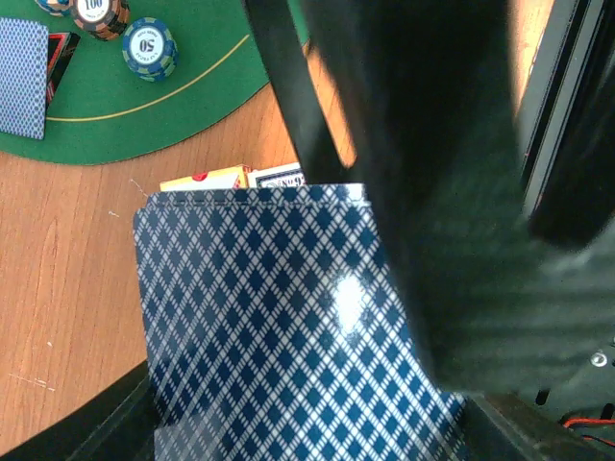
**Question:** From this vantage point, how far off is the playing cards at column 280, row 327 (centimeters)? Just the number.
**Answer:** 6.0

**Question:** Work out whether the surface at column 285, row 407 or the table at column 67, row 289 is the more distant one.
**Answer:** table at column 67, row 289

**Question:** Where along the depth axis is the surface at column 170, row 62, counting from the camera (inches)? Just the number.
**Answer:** 10.9

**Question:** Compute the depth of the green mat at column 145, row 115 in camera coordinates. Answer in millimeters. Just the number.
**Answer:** 291

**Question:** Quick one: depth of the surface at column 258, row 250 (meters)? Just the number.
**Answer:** 0.061

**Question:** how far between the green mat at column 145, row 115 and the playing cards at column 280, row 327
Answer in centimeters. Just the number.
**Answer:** 28.1

